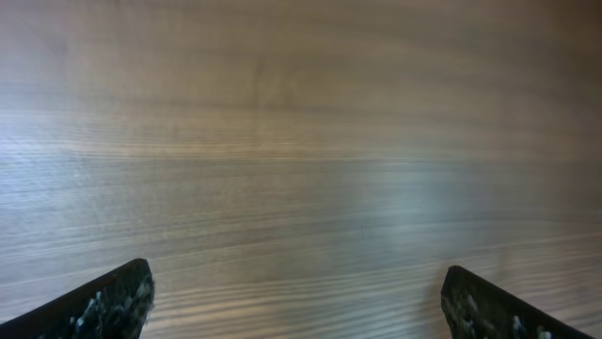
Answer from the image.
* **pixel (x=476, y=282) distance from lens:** 80 mm.
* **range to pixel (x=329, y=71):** 345 mm.
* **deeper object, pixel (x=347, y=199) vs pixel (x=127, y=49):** Pixel (x=347, y=199).
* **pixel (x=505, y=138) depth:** 440 mm.
